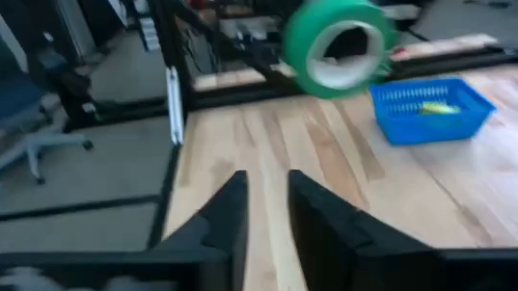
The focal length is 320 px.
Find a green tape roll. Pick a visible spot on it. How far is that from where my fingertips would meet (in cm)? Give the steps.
Where the fingertips would meet: pixel (275, 189), depth ~ 10.9 cm
Green tape roll: pixel (339, 11), depth ~ 20.5 cm
Forward = object depth - fingertip depth = 20.5 - 10.9 = 9.6 cm
Right of the fingertips ~ 5.1 cm
Down from the fingertips ~ -10.0 cm
Distance = sqrt(forward**2 + right**2 + down**2) = sqrt(9.6**2 + 5.1**2 + (-10.0)**2) = 14.8 cm
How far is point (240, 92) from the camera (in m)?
0.697
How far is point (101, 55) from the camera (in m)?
3.678
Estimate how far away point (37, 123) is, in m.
2.453
